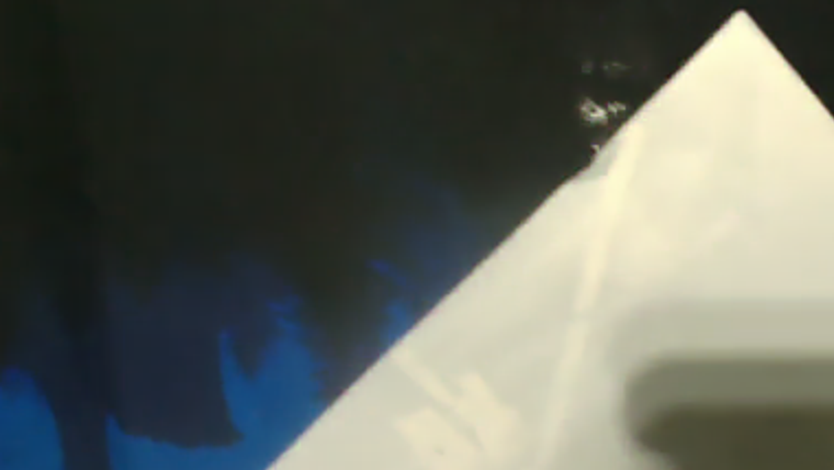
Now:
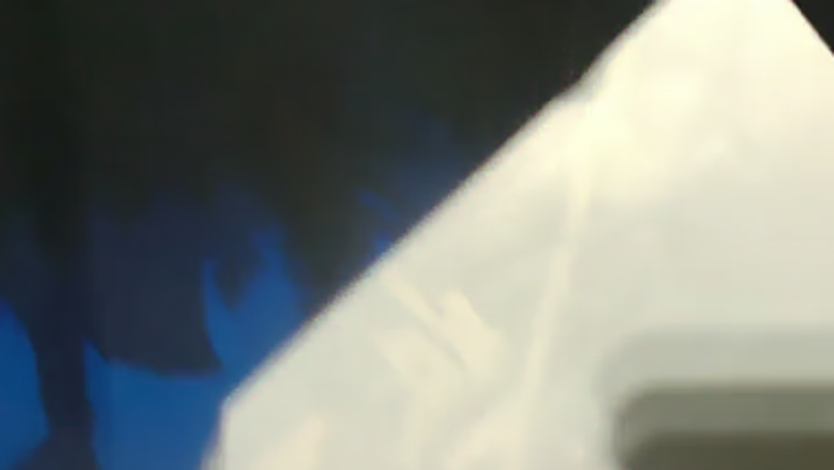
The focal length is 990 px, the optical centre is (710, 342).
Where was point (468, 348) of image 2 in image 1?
[484, 424]
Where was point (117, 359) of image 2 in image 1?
[140, 434]
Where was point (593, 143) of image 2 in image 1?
[605, 224]
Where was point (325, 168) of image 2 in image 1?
[342, 243]
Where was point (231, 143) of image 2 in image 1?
[250, 221]
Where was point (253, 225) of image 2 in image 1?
[272, 300]
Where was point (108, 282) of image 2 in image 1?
[131, 358]
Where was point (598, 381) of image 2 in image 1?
[612, 453]
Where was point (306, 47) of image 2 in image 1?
[322, 125]
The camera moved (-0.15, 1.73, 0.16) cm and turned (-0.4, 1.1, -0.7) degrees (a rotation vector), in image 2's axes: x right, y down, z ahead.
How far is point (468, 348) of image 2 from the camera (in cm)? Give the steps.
Match in image 1: (484, 424)
Lens distortion: small
Corrected for the turn = (484, 424) rotated by (0.4, -1.1, 0.7) degrees = (463, 415)
Shift in y = 415 − 348 = 67 px
Pixels from centre = 415 − 342 = 73 px
Depth = (focal length × move down − pixels from centre × move ahead) ÷ shift = (990 × 1.73 − 73 × 0.16) ÷ 67 = (1712.7 − 11.68) ÷ 67 = 1701.02 ÷ 67 = 25.4 cm
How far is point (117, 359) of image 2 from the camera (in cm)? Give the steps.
Match in image 1: (140, 434)
Lens distortion: small
Corrected for the turn = (140, 434) rotated by (0.4, -1.1, 0.7) degrees = (114, 421)
Shift in y = 421 − 359 = 62 px
Pixels from centre = 421 − 342 = 79 px
Depth = (focal length × move down − pixels from centre × move ahead) ÷ shift = (990 × 1.73 − 79 × 0.16) ÷ 62 = (1712.7 − 12.64) ÷ 62 = 1700.06 ÷ 62 = 27.4 cm
